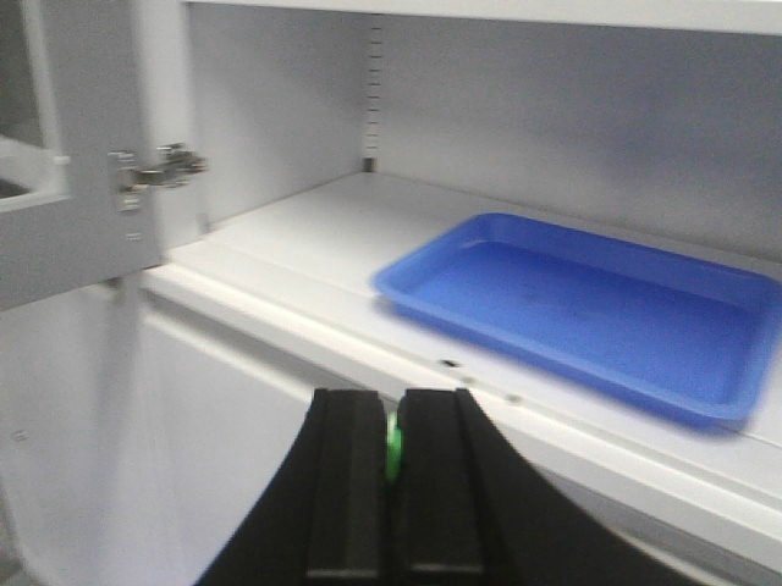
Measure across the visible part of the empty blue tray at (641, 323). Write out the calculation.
Physical size: about 32.3 cm
Endpoints: (411, 252), (769, 364)
Size in the image = sqrt((769 - 411)^2 + (364 - 252)^2) = 375 px
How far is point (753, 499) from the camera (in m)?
0.383
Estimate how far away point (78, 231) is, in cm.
59.5
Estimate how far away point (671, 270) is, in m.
0.628
